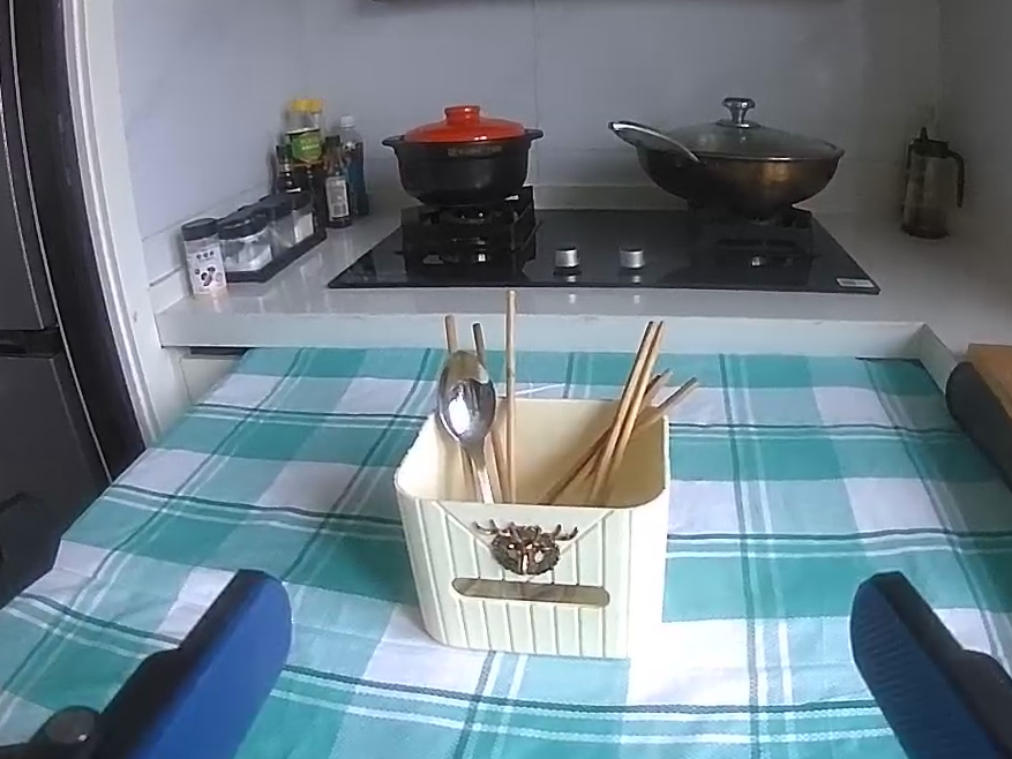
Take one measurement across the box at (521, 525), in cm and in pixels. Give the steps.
Actual size ≈ 15.6 cm
Edges: (401, 521), (666, 531)
Size in the image = √((666 - 401)² + (531 - 521)²) = 265 px
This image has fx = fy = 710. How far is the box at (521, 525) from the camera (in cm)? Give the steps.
Depth = focal length · actual size / size in the image = 710 · 15.6 / 265 = 41.8 cm
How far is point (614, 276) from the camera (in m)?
0.95
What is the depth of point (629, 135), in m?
0.77
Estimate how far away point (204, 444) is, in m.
0.69
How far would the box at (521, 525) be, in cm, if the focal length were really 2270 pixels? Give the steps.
Depth = focal length · actual size / size in the image = 2270 · 15.6 / 265 = 133.6 cm
